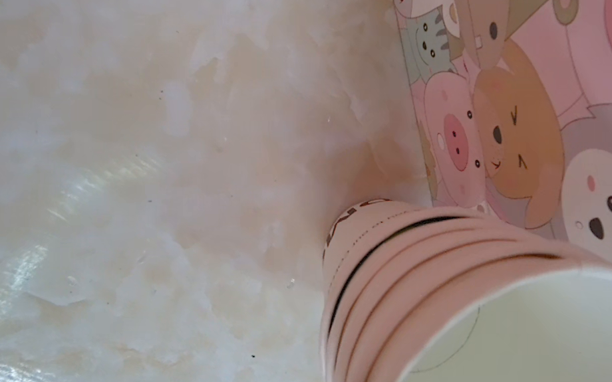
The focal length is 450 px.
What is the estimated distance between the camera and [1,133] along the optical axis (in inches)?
8.64

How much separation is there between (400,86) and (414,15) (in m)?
0.04

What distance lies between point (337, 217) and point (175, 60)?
0.11 m

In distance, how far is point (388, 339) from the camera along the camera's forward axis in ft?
0.32

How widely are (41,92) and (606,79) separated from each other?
0.754ft

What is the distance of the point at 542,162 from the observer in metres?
0.16

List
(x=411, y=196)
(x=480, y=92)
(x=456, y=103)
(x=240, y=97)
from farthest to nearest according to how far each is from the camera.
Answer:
(x=411, y=196)
(x=240, y=97)
(x=456, y=103)
(x=480, y=92)

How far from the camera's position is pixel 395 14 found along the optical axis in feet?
0.83

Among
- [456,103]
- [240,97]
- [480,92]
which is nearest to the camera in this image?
[480,92]

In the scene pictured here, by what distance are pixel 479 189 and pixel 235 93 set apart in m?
0.13

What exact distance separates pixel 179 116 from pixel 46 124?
57 millimetres

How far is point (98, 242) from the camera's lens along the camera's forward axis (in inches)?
9.18

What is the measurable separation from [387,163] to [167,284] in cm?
13.5

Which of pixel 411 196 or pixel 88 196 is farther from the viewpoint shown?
pixel 411 196

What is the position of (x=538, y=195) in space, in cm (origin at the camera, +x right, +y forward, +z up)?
(9.3, 16.7, -0.2)

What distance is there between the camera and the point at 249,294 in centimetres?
25.2

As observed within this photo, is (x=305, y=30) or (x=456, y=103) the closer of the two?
(x=456, y=103)

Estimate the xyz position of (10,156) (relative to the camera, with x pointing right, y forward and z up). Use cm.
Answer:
(-13.2, 22.1, 1.5)

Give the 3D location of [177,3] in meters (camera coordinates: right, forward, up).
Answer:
(-0.061, 0.227, 0.085)

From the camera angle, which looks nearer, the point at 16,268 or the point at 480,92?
the point at 480,92

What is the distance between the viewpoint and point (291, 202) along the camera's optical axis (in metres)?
0.25

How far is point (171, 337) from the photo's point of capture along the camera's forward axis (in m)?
0.25

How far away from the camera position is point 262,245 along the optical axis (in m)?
0.25
